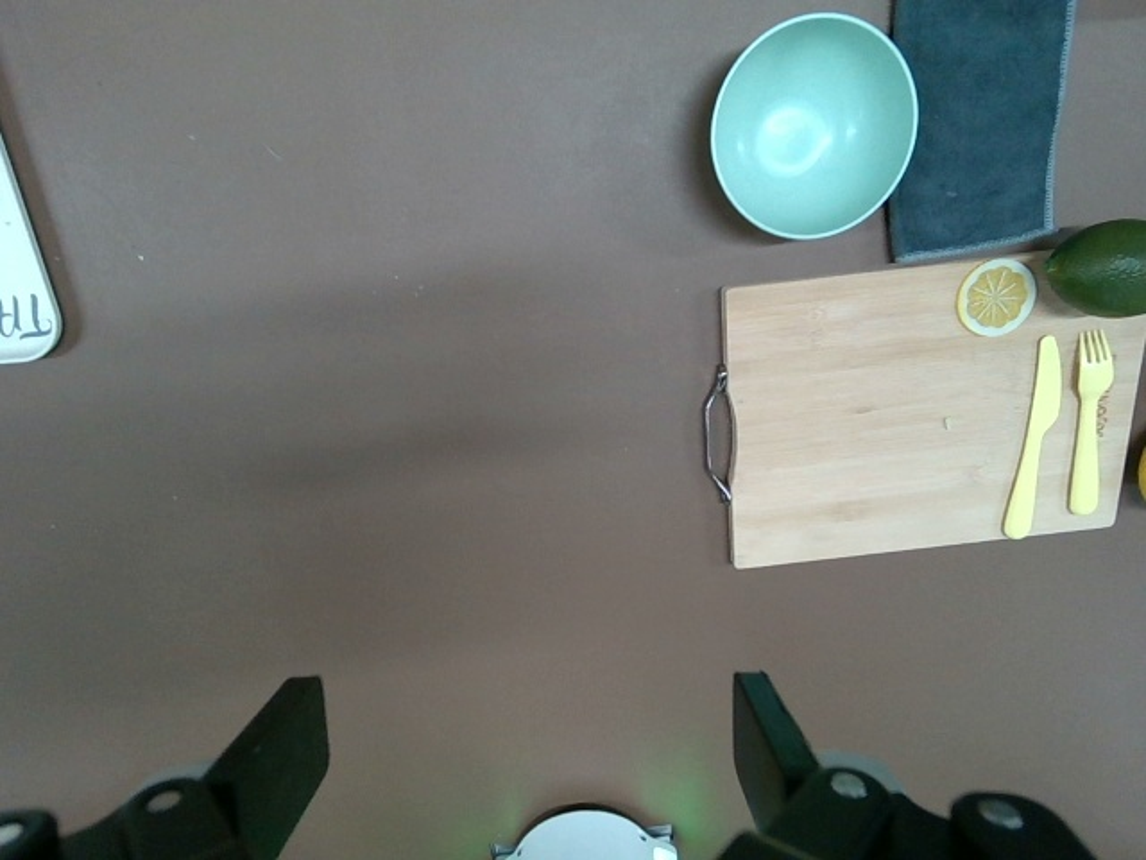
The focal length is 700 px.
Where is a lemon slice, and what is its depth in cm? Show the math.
Pixel: (996, 294)
Opposite edges: (957, 297), (1034, 297)
Span in pixels = 1034 - 957 = 77 px
True span ~ 5.9 cm
Depth = focal length * true span / span in pixels = 700 * 5.9 / 77 = 53.6 cm
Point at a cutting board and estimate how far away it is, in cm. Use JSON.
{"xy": [881, 416], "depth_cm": 54.7}
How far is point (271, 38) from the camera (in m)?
0.456
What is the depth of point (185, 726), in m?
0.633
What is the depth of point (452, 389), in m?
0.538
